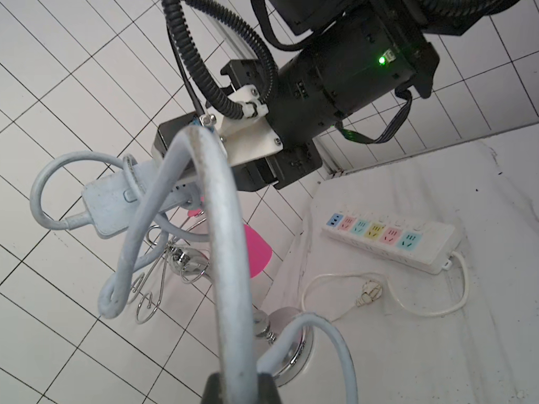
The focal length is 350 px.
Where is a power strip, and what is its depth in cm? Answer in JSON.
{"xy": [419, 244], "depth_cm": 57.6}
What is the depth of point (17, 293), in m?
0.563
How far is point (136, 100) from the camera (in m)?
0.734
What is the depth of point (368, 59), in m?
0.220
